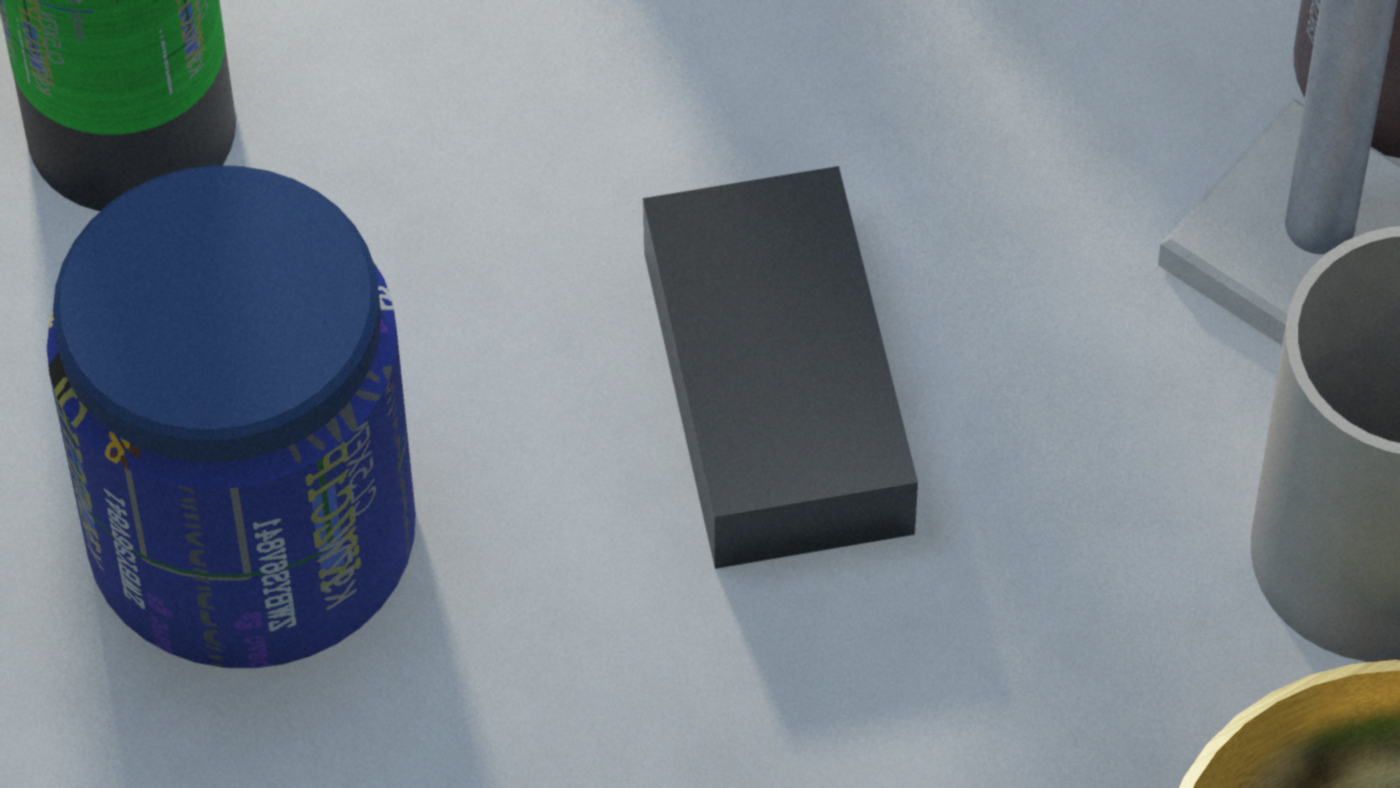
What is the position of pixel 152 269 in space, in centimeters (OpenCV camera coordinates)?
(-13.9, -3.2, 133.5)

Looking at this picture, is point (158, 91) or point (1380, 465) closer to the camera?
point (1380, 465)

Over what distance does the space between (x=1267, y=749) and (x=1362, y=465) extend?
88mm

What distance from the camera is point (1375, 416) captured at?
1.430 m

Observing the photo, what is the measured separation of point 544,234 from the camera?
1484 millimetres

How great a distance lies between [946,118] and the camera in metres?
1.504

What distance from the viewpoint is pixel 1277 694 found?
136.9cm

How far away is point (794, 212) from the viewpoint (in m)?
1.454

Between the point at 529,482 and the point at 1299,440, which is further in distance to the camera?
the point at 529,482

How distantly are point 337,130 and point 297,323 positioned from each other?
18.6 cm

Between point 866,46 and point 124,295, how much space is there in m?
0.279

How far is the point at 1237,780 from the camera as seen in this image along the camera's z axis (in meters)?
1.369

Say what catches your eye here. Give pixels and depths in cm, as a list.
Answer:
- block (779, 367): 142.8 cm

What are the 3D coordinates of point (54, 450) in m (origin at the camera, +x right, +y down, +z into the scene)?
(-0.178, 0.016, 1.448)

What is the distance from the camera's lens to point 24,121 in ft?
4.856

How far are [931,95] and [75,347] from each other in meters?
0.299

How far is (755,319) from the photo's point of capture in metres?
1.436
